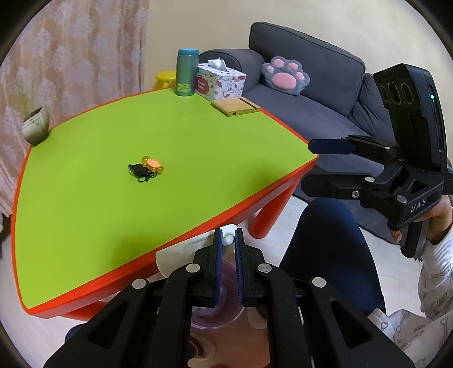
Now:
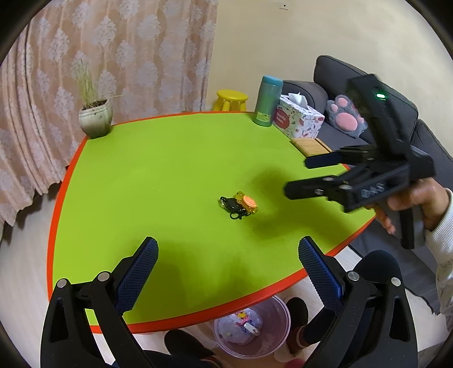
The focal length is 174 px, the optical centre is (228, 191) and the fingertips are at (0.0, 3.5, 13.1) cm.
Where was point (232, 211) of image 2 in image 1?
[140, 175]
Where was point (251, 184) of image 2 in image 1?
[162, 148]
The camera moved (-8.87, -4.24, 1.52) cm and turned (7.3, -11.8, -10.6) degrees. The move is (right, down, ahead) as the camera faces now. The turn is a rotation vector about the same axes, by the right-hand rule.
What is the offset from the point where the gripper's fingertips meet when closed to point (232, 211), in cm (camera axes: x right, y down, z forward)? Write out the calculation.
Match in image 1: (140, 175)
Lens distortion: too large to triangulate
Depth ≈ 26.2 cm
Right of the camera = (x - centre x) × depth / focal length = (232 - 228) × 26.2 / 174 = 0.6 cm
Down from the camera = (y - centre y) × depth / focal length = (211 - 191) × 26.2 / 174 = 3.0 cm
Offset = (right, down, depth) - fingertips = (0.6, 3.0, 26.2) - (0.0, 3.5, 13.1) = (0.6, -0.5, 13.1) cm
Would the fingertips close on that exact spot? no
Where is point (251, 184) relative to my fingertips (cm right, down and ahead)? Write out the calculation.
Match in image 1: (162, 148)
Lens distortion: too large to triangulate
Depth ≈ 31.7 cm
Right of the camera = (x - centre x) × depth / focal length = (251 - 228) × 31.7 / 174 = 4.2 cm
Down from the camera = (y - centre y) × depth / focal length = (184 - 191) × 31.7 / 174 = -1.3 cm
Offset = (right, down, depth) - fingertips = (4.2, -1.3, 31.7) - (0.0, 3.5, 13.1) = (4.2, -4.8, 18.6) cm
Would the fingertips close on that exact spot? no
